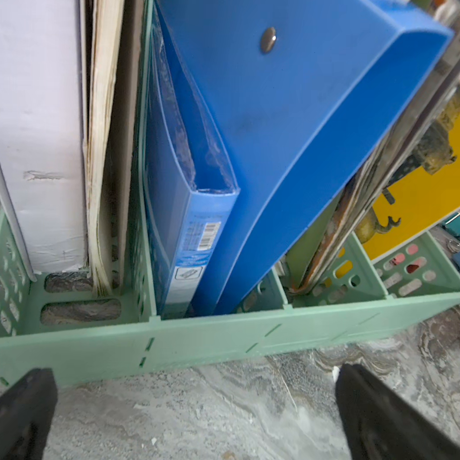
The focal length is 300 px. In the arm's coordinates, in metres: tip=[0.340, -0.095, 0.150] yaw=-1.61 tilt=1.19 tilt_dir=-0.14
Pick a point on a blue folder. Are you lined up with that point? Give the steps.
Blue folder: pixel (305, 104)
Spot straight below the gripper: (145, 432)
Offset right in the picture: about 0.018 m
Offset up in the picture: about 0.055 m
Picture right, in the arm's axes = (cos(yaw), sin(yaw)) = (cos(-1.61), sin(-1.61)) = (-0.039, -0.999)
Picture up, in the arm's axes = (-sin(yaw), cos(yaw)) = (0.999, -0.039)
Move = offset right * picture right + offset up * picture up = 0.018 * (-0.039, -0.999) + 0.055 * (0.999, -0.039) = (0.054, -0.020) m
New position = tip + move = (0.340, -0.095) + (0.054, -0.020) = (0.394, -0.115) m
Length of the move = sqrt(0.054^2 + (-0.020)^2) = 0.058 m
Lined up (within 0.02 m)? 0.058 >= 0.02, so no
